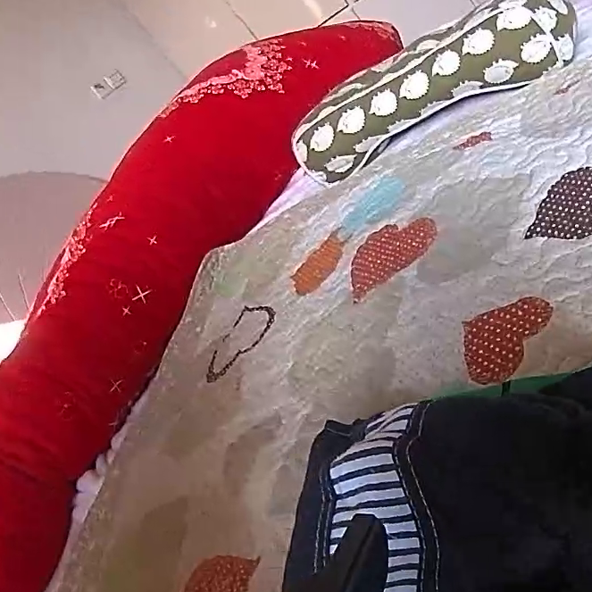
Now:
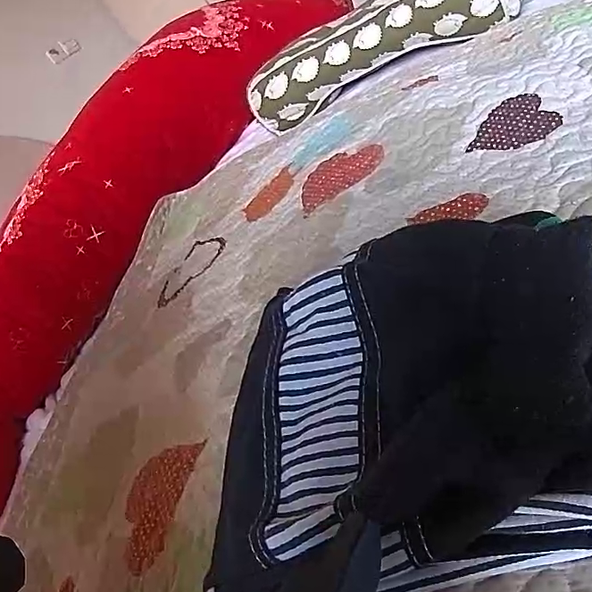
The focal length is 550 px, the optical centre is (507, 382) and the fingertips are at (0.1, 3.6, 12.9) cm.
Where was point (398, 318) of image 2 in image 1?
[458, 518]
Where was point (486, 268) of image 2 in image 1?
[554, 469]
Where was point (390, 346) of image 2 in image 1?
[450, 551]
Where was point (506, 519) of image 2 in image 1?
out of view
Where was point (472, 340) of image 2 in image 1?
[538, 556]
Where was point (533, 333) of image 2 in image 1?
out of view
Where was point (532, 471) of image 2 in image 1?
out of view
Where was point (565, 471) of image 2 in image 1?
out of view
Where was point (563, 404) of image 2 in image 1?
out of view
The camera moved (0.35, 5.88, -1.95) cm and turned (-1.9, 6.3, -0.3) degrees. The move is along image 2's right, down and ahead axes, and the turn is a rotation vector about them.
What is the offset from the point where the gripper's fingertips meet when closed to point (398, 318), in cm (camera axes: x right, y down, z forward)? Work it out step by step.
Same point in image 1: (458, 518)
Lens distortion: small
Corrected for the turn = (458, 518) rotated by (1.9, -6.3, 0.3) degrees = (396, 500)
Disparity in y = 500 - 318 = 182 px
Pixels from centre = 500 - 382 = 118 px
Depth = (focal length · move down - pixels from centre · move ahead) / disparity = (550 · 5.88 - 118 · (-1.95)) / 182 = (3234 - (-230.1)) / 182 = 3464.1 / 182 = 19.0 cm
Right of the camera = (x - centre x) · depth / focal length = (398 - 507) · 19.0 / 550 = -3.8 cm
Down from the camera = (y - centre y) · depth / focal length = (318 - 382) · 19.0 / 550 = -2.2 cm
Offset = (right, down, depth) - fingertips = (-3.8, -2.2, 19.0) - (0.1, 3.6, 12.9) = (-3.9, -5.8, 6.1) cm
Between the fingers? no
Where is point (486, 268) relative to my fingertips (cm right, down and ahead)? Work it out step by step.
Same point in image 1: (554, 469)
Lens distortion: small
Corrected for the turn = (554, 469) rotated by (1.9, -6.3, 0.3) degrees = (493, 450)
Disparity in y = 450 - 268 = 182 px
Pixels from centre = 450 - 382 = 68 px
Depth = (focal length · move down - pixels from centre · move ahead) / disparity = (550 · 5.88 - 68 · (-1.95)) / 182 = (3234 - (-132.6)) / 182 = 3366.6 / 182 = 18.5 cm
Right of the camera = (x - centre x) · depth / focal length = (486 - 507) · 18.5 / 550 = -0.7 cm
Down from the camera = (y - centre y) · depth / focal length = (268 - 382) · 18.5 / 550 = -3.8 cm
Offset = (right, down, depth) - fingertips = (-0.7, -3.8, 18.5) - (0.1, 3.6, 12.9) = (-0.8, -7.4, 5.6) cm
Between the fingers? no
